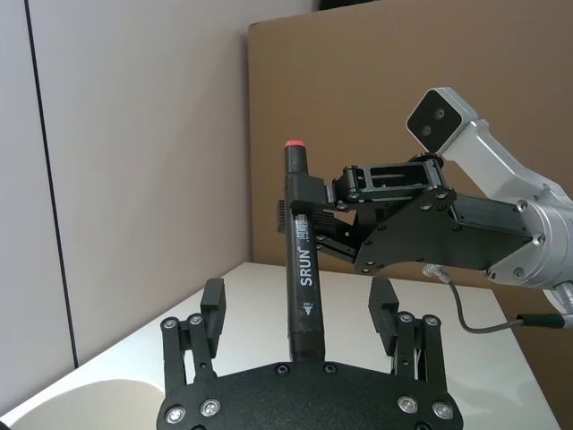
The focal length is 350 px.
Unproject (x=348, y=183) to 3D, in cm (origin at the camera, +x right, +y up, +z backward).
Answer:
(3.2, 1.7, -17.8)

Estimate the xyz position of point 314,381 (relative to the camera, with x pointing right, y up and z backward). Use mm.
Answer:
(10, -57, -121)

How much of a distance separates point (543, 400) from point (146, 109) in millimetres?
615

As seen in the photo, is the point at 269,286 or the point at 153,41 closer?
the point at 153,41

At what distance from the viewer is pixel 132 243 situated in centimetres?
50.2

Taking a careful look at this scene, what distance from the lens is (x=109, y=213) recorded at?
0.459 m

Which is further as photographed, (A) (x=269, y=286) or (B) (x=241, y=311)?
(A) (x=269, y=286)

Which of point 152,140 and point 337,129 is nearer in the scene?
point 152,140

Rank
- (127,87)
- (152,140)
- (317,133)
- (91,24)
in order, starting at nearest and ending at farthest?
(91,24) → (127,87) → (152,140) → (317,133)

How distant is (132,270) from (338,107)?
46.9cm

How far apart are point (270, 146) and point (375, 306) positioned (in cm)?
63.3

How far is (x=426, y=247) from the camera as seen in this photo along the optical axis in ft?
0.693

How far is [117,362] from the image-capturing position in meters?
0.427

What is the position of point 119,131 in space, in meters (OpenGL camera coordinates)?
(-0.219, 0.113, -0.462)

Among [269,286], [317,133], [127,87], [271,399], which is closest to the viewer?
[271,399]

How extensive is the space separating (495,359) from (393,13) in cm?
56.8

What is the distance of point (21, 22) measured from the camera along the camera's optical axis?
0.340 m

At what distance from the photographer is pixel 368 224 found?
0.654ft

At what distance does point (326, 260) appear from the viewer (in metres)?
0.782

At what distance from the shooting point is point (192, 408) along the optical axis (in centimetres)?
11.5

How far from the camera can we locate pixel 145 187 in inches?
20.34

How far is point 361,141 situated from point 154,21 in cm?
40.5

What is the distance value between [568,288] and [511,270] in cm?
3.5
